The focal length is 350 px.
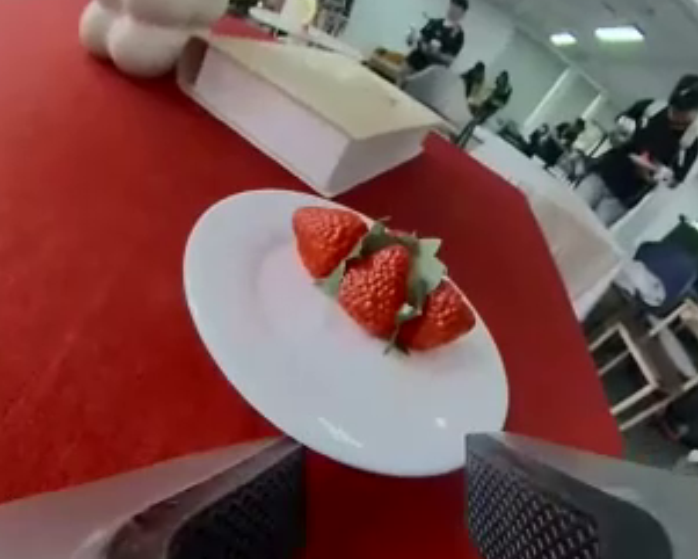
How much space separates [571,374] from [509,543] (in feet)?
0.577

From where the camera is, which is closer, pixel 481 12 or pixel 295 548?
pixel 295 548

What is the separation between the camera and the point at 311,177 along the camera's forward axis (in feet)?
0.721

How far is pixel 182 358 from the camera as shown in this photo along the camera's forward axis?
11.5cm

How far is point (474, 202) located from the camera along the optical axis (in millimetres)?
359

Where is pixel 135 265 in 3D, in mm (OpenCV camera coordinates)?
(-84, -5, 129)

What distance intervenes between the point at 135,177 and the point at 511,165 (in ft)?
4.201

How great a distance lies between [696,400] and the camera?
1.436 meters

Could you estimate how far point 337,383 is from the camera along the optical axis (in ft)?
0.415

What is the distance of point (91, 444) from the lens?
3.31 inches

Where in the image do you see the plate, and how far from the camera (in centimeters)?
[293,351], 12.8 centimeters

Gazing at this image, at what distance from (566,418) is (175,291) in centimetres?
21.8

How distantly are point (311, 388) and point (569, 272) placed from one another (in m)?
1.440

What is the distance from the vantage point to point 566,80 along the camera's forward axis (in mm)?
3585

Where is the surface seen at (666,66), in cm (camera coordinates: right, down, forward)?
(349.7, -238.9, 261.8)

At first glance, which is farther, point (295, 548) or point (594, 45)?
point (594, 45)

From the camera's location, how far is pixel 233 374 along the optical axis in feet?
0.346

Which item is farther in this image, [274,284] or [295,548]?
[274,284]
